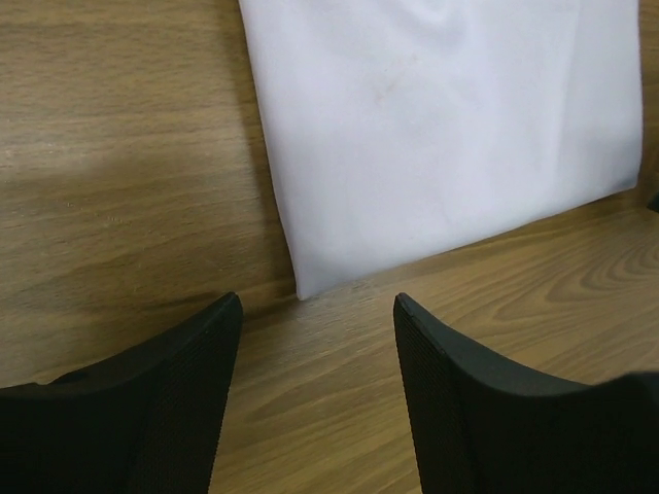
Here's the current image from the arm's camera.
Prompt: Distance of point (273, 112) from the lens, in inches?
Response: 5.8 inches

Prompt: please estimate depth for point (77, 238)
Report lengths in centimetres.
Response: 12.8 centimetres

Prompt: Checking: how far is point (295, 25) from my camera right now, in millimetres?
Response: 147 millimetres

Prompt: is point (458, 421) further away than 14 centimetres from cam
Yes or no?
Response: no

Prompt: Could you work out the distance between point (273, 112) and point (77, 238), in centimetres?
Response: 7.8 centimetres

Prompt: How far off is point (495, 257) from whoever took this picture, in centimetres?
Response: 22.0 centimetres

